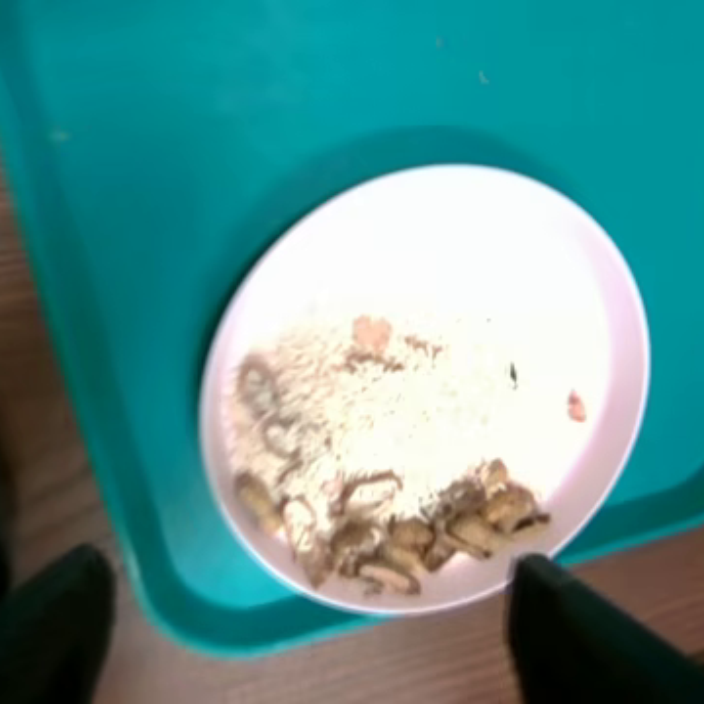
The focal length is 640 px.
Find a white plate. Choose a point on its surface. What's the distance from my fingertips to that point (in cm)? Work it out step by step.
Where the fingertips would meet: at (307, 578), depth: about 9.5 cm
White plate: at (456, 237), depth: about 24.4 cm
Ahead = object depth - fingertip depth = 24.4 - 9.5 = 14.9 cm
Right of the fingertips: about 5.6 cm
Down from the fingertips: about -7.9 cm
Straight-line distance = sqrt(ahead^2 + right^2 + down^2) = sqrt(14.9^2 + 5.6^2 + (-7.9)^2) = 17.8 cm
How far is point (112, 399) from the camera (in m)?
0.242
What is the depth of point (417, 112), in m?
0.238
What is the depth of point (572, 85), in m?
0.247
